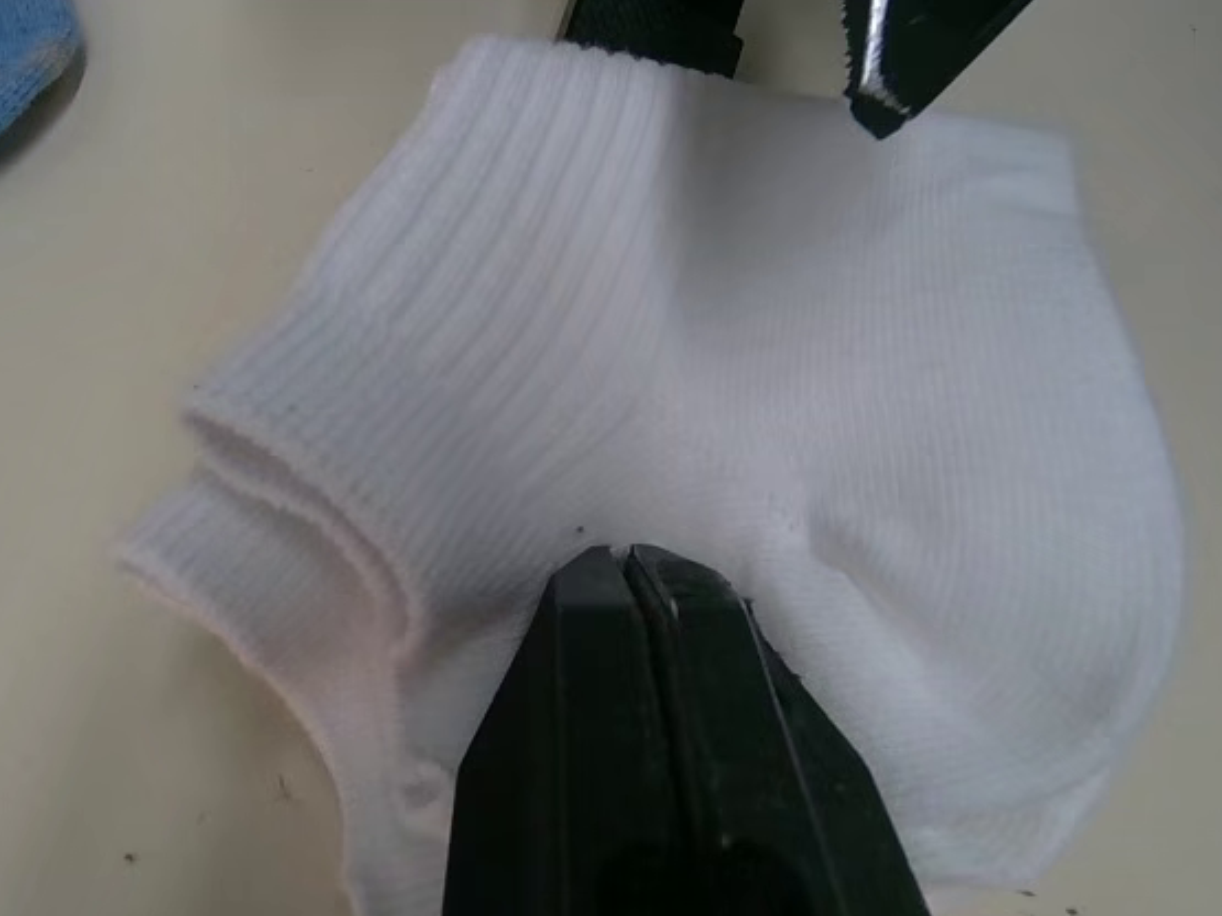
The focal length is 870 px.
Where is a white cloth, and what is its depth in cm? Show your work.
Position in the image: (637, 302)
Endpoints: (131, 566), (1145, 395)
Span in pixels = √((1145 - 131)² + (566 - 395)²) = 1028 px
Physical span ≈ 12.4 cm
Depth = focal length × physical span / span in pixels = 870 × 12.4 / 1028 = 10.5 cm
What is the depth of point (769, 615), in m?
0.092
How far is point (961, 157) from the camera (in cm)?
11.8
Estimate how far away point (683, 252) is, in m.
0.107
